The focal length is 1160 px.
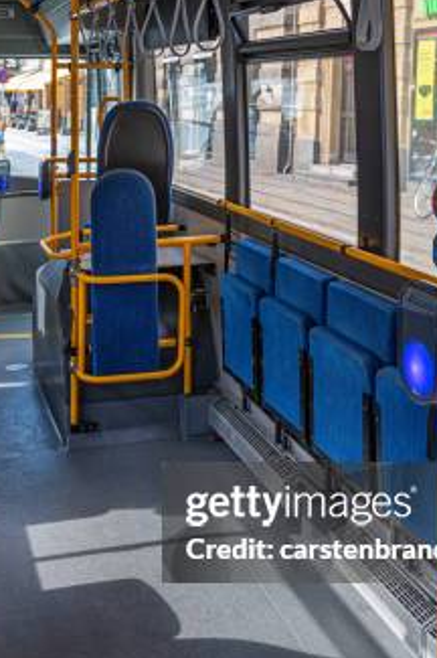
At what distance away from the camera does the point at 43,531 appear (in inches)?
199

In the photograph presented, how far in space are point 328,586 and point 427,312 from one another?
2.05 metres

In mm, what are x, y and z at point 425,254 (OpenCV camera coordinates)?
(758, -274, 4224)

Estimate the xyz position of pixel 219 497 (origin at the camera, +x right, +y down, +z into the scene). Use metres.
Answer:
(0.01, 0.80, 5.54)

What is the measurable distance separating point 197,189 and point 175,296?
4.28ft

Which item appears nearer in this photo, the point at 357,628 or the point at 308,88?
the point at 357,628

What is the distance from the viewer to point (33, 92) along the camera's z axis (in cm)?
1349

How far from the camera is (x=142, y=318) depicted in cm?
599

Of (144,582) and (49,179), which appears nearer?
(144,582)

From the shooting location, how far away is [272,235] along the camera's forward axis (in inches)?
222

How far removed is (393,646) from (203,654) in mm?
652

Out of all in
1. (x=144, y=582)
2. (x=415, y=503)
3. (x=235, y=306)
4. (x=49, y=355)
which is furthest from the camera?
(x=49, y=355)

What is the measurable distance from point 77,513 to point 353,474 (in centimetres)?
142

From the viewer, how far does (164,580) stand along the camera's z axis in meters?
4.57

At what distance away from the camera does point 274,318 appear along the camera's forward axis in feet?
17.0

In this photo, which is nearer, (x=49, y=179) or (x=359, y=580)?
(x=359, y=580)

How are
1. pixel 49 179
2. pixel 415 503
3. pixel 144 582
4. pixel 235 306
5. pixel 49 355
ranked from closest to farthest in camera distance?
1. pixel 415 503
2. pixel 144 582
3. pixel 235 306
4. pixel 49 355
5. pixel 49 179

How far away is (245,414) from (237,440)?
19 centimetres

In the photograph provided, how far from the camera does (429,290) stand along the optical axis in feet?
9.30

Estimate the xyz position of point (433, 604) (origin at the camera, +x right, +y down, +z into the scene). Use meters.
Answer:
(0.72, 0.92, 3.89)

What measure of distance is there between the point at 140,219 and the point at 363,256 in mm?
1807

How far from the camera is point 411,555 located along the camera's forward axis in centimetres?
422

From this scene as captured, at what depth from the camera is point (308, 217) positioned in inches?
211
